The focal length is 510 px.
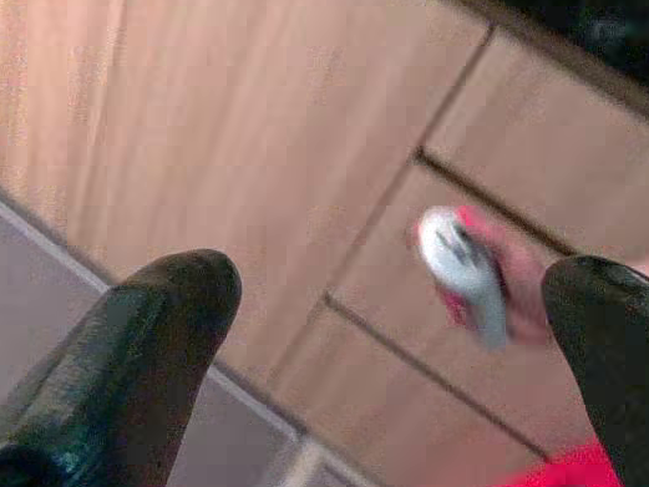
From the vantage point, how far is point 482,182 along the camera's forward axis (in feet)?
1.814

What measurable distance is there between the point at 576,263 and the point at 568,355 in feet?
0.060

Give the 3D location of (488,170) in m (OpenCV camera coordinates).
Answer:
(0.181, -0.081, 0.545)

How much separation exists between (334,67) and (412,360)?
42.7 centimetres

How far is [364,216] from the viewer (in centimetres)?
64.8

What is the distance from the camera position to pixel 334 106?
0.593 metres

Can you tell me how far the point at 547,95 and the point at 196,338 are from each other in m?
0.495

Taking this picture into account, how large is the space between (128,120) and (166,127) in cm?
7.1

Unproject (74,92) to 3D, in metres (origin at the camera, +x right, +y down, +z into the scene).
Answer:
(-0.388, -0.234, 0.788)

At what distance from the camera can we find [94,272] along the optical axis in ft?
3.184

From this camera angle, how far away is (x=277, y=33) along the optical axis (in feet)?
1.913

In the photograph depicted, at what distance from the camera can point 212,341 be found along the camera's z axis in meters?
0.095

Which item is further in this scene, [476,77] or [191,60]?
[191,60]

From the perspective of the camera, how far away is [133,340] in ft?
0.216

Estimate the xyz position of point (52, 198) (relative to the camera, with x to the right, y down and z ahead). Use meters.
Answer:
(-0.488, -0.081, 0.924)

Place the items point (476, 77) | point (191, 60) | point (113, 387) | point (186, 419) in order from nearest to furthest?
point (113, 387) → point (186, 419) → point (476, 77) → point (191, 60)

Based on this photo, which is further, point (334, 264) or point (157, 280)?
point (334, 264)

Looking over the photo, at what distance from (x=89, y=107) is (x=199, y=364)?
812 millimetres

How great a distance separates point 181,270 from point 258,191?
63.2cm

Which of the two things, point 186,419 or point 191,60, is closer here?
point 186,419

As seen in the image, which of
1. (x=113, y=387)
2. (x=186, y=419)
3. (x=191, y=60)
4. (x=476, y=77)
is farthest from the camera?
(x=191, y=60)

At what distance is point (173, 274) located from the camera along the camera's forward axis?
8.3cm

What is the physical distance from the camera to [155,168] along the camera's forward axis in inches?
30.84
